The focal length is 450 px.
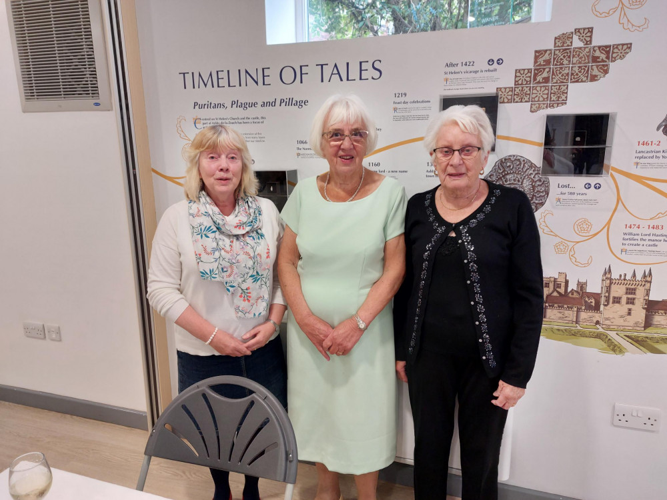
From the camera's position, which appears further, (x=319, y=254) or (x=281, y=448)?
(x=319, y=254)

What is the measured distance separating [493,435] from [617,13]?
1.57 m

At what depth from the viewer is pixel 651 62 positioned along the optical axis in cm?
161

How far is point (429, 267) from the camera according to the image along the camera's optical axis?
1578 millimetres

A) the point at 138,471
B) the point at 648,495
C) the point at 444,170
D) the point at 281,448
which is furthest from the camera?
the point at 138,471

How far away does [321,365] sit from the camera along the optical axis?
1814mm

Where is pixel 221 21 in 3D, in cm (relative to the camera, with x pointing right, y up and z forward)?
(-51, 104, 206)

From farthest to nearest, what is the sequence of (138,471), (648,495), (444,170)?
(138,471)
(648,495)
(444,170)

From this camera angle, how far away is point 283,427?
49.8 inches

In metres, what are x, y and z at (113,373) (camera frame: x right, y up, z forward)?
(-1.32, -0.74, 2.72)

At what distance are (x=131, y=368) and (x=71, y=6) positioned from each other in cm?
195

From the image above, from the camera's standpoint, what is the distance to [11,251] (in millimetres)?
2732

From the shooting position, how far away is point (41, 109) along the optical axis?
243 cm

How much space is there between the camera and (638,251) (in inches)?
69.0

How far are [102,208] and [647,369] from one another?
2.69 metres

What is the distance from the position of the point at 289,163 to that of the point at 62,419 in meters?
2.19

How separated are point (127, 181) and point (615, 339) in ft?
7.78

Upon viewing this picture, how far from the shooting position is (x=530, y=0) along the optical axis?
1.83 metres

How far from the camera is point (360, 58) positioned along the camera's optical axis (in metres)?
1.92

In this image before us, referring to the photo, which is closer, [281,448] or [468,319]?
[281,448]

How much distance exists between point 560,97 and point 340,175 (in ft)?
2.91

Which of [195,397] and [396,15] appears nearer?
[195,397]

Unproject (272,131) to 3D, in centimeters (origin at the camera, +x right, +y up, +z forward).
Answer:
(-28, 55, 212)
